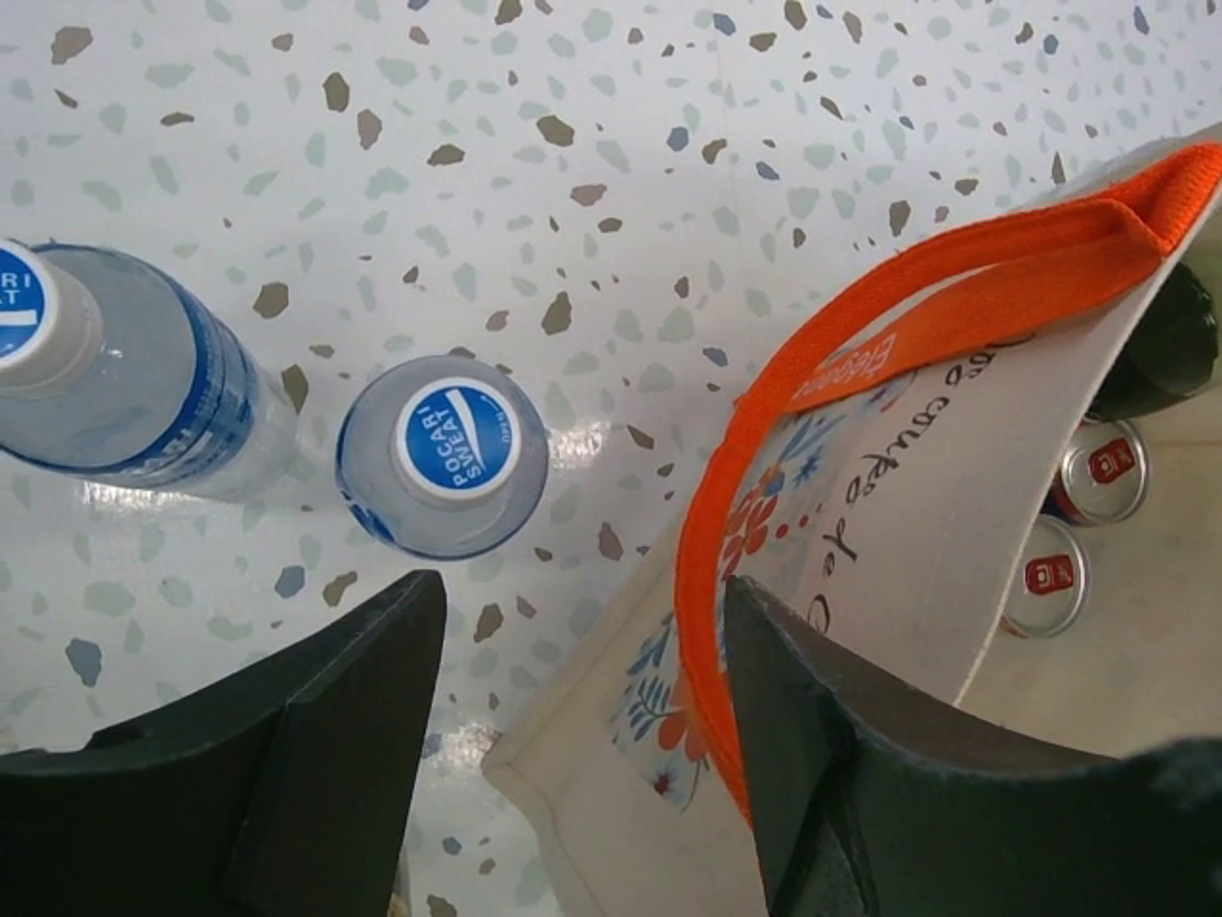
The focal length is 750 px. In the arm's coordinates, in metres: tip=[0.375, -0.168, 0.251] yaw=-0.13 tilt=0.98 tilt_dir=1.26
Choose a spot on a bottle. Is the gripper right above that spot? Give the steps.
Bottle: pixel (443, 440)
Going straight down, the gripper lands at: (479, 566)
Offset right in the image ~ -0.027 m
Offset up in the image ~ 0.033 m
Image right, in the arm's axes = (cos(yaw), sin(yaw)) = (cos(-0.13), sin(-0.13)) = (0.992, -0.130)
Image up, in the arm's axes = (-sin(yaw), cos(yaw)) = (0.130, 0.992)
Move = offset right * image right + offset up * image up = -0.027 * (0.992, -0.130) + 0.033 * (0.130, 0.992) = (-0.022, 0.036) m
New position = tip + move = (0.375, -0.168) + (-0.022, 0.036) = (0.353, -0.132) m
Distance to move = sqrt((-0.022)**2 + 0.036**2) = 0.042 m
Lined up (within 0.02 m)? 0.042 >= 0.02, so no
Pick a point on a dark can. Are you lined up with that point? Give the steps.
Dark can: pixel (1051, 587)
Going straight down, the gripper lands at: (479, 566)
Offset right in the image ~ 0.223 m
Offset up in the image ~ -0.007 m
Image right, in the arm's axes = (cos(yaw), sin(yaw)) = (cos(-0.13), sin(-0.13)) = (0.992, -0.130)
Image up, in the arm's axes = (-sin(yaw), cos(yaw)) = (0.130, 0.992)
Move = offset right * image right + offset up * image up = 0.223 * (0.992, -0.130) + (-0.007) * (0.130, 0.992) = (0.220, -0.036) m
New position = tip + move = (0.375, -0.168) + (0.220, -0.036) = (0.595, -0.204) m
Distance to move = sqrt(0.220**2 + (-0.036)**2) = 0.223 m
Lined up (within 0.02 m)? 0.223 >= 0.02, so no
